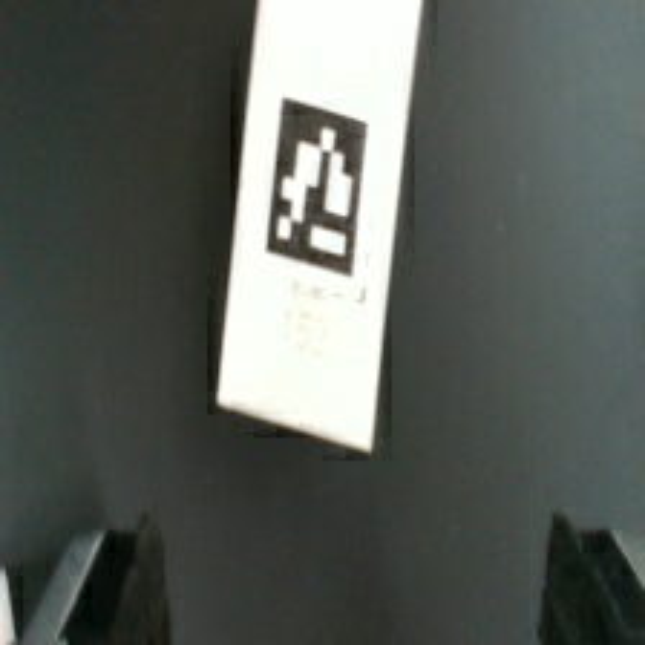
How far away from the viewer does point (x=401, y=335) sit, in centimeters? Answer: 13.4cm
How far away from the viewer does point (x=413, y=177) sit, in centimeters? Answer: 13.4cm
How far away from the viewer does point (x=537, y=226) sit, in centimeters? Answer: 13.3cm
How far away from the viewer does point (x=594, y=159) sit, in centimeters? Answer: 13.2cm
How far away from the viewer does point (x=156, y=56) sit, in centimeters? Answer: 13.6cm
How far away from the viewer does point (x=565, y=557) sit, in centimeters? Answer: 7.7cm
